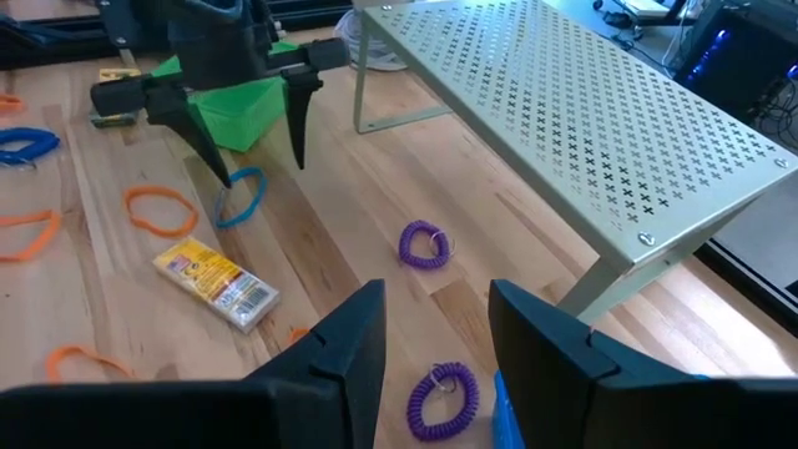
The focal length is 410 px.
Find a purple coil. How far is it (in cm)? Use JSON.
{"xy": [447, 429], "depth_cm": 27.1}
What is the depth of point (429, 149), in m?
0.47
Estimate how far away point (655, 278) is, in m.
0.38
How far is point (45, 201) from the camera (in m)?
0.34
